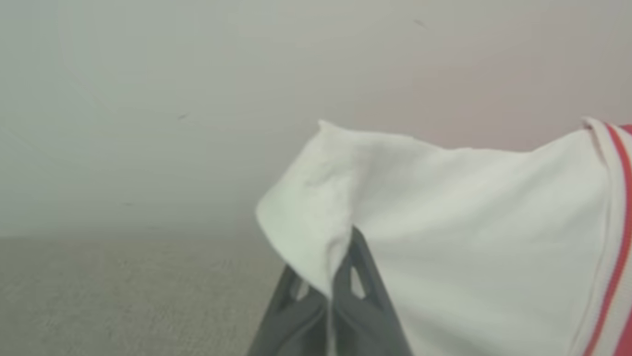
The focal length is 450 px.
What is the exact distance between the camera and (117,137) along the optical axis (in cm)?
47.1

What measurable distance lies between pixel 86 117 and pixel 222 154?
13.4 cm

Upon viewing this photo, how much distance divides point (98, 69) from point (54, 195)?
159 mm

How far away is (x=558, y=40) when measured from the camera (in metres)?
0.399

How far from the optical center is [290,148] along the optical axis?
0.464 metres

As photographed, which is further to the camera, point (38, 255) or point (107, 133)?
point (107, 133)

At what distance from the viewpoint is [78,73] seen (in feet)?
1.452

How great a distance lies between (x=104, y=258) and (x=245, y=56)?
20.9cm

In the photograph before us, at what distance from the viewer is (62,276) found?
31.4 cm

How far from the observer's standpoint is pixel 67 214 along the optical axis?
1.703 feet

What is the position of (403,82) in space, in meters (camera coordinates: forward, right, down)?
(0.426, 0.081, -0.089)

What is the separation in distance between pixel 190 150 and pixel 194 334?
9.42 inches

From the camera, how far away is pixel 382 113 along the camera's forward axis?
0.440 meters

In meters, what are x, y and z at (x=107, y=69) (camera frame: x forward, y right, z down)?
(0.439, -0.191, -0.099)

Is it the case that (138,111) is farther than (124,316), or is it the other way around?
(138,111)

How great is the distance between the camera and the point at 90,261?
33.3cm

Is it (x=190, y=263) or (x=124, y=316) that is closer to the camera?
(x=124, y=316)

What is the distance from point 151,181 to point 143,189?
14 mm

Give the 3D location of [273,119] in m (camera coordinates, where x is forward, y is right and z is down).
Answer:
(0.451, -0.041, -0.056)

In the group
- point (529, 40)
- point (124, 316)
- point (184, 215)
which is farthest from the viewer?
point (184, 215)

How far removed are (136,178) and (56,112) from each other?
9.5cm

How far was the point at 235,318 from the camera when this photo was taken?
11.30 inches

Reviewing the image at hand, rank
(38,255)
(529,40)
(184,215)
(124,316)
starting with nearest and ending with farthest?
1. (124,316)
2. (38,255)
3. (529,40)
4. (184,215)
